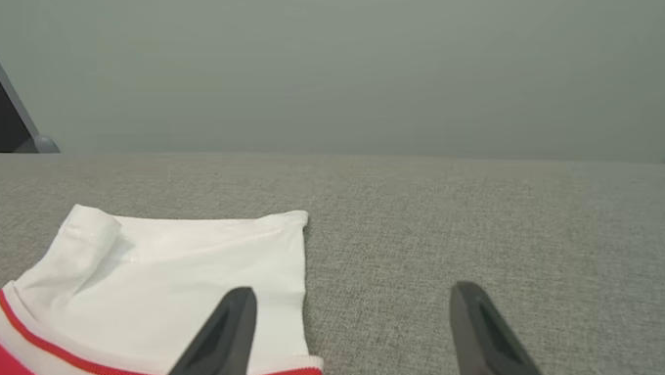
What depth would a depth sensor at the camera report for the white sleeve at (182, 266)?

0.231 meters

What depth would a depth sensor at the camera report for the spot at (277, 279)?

0.213 meters

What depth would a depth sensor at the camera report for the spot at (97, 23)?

0.618 meters

